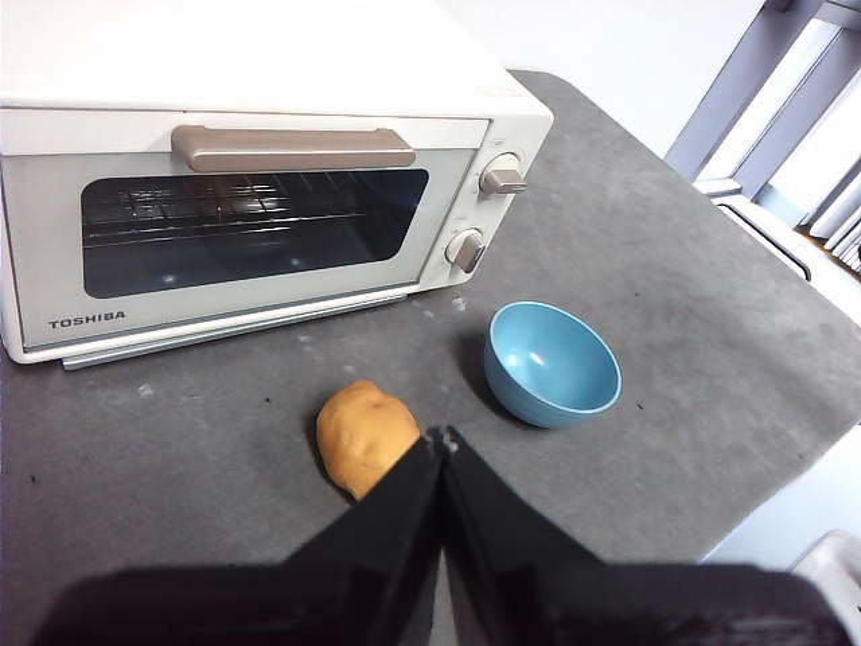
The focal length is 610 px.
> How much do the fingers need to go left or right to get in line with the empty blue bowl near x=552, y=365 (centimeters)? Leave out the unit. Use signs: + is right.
+10.2
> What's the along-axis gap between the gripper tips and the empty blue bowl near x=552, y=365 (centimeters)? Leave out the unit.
40.7
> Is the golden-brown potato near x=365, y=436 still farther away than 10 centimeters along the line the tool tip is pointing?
Yes
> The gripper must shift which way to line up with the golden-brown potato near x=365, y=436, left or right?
left
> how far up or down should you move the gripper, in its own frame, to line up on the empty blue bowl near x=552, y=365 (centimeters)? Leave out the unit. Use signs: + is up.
-16.1
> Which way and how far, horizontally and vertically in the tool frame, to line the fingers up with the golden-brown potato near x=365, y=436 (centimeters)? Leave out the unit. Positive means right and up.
[-4.9, -13.5]
